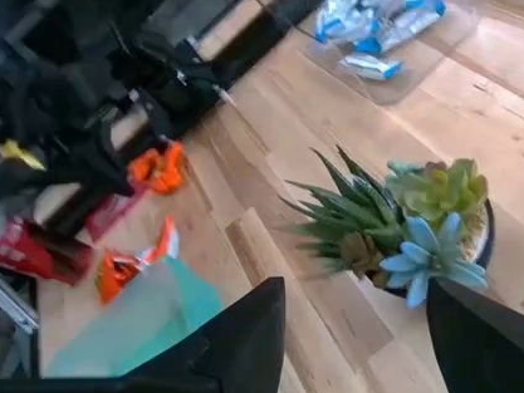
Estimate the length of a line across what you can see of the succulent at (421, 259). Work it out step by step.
Actual span ≈ 4.7 cm
Endpoints: (383, 269), (460, 249)
Span in the image = sqrt((460 - 383)^2 + (269 - 249)^2) = 80 px
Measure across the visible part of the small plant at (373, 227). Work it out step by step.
Actual span ≈ 11.5 cm
Endpoints: (310, 221), (480, 237)
Span in the image = sqrt((480 - 310)^2 + (237 - 221)^2) = 171 px
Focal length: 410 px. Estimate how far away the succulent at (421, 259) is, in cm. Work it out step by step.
Depth = focal length * actual span / span in the image = 410 * 4.7 / 80 = 24.1 cm
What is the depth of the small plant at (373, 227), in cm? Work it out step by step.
Depth = focal length * actual span / span in the image = 410 * 11.5 / 171 = 27.6 cm
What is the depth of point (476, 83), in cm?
39.7
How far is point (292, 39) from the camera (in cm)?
58.7
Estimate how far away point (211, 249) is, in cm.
47.4
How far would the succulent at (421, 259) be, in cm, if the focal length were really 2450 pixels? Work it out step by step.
Depth = focal length * actual span / span in the image = 2450 * 4.7 / 80 = 143.9 cm
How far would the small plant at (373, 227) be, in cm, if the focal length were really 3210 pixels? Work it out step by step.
Depth = focal length * actual span / span in the image = 3210 * 11.5 / 171 = 215.9 cm
